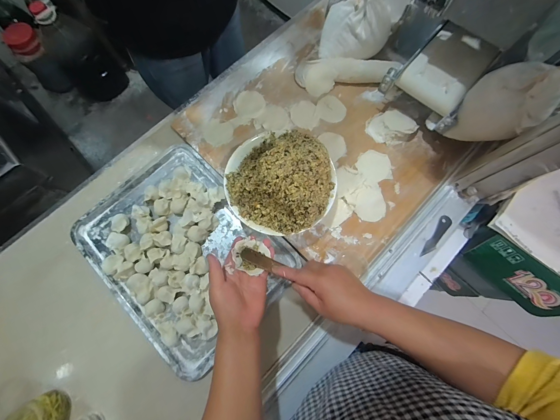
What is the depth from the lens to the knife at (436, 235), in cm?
51.7
